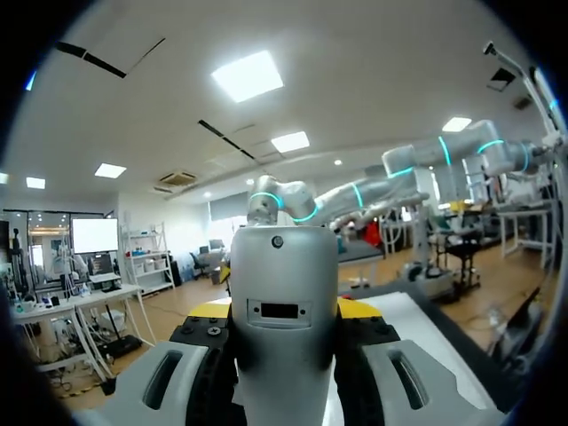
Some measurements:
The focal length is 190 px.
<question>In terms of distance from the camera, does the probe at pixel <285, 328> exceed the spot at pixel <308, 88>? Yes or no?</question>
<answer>no</answer>
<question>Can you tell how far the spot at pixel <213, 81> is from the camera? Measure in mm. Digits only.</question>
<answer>1428</answer>
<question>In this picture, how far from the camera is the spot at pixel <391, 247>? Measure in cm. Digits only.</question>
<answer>438.6</answer>
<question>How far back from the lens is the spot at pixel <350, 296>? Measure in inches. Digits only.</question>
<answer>27.0</answer>
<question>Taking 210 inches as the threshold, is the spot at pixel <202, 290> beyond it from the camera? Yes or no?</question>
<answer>no</answer>
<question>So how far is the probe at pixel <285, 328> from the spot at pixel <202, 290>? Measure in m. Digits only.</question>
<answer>4.474</answer>
